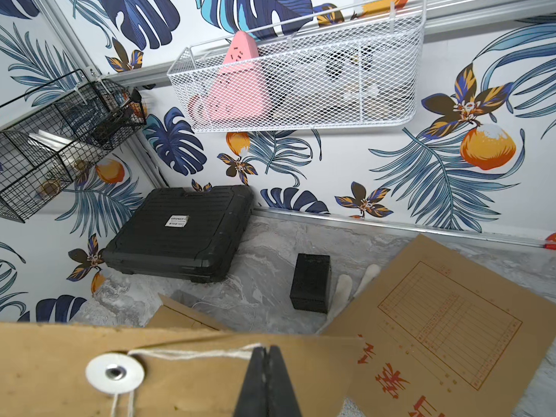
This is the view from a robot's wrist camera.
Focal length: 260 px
Which would you need a bigger bag to carry, the black case at [192, 251] or the small black box at [311, 278]? Format: JSON
=> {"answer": "the black case"}
Which item needs only a narrow doorway for the arm to carry it through, the black case at [192, 251] or the small black box at [311, 278]? Format: JSON
=> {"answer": "the small black box"}
